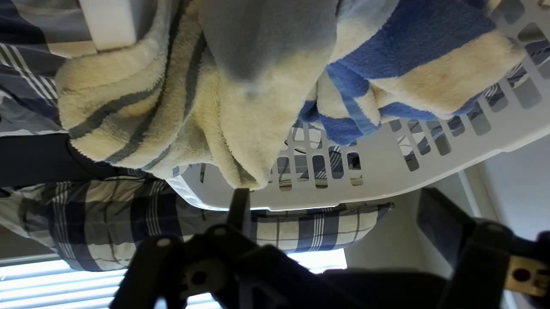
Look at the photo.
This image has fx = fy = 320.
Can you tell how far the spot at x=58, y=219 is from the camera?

87.7 centimetres.

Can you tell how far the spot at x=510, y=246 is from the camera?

10.2 centimetres.

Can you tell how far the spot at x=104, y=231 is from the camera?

88.0 centimetres.

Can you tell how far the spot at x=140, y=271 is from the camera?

9.1 centimetres.

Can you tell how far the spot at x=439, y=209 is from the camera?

14.0 centimetres.

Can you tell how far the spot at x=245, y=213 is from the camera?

13.3 centimetres.

